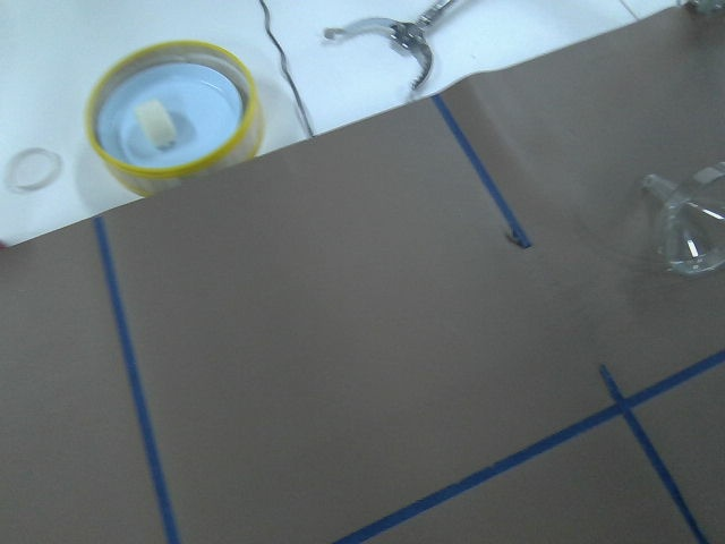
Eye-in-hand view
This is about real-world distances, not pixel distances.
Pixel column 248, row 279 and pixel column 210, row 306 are 1.6 inches apart.
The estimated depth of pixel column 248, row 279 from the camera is 19.0 inches.
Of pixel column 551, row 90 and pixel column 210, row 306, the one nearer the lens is pixel column 210, row 306.
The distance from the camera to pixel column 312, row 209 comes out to 20.1 inches.
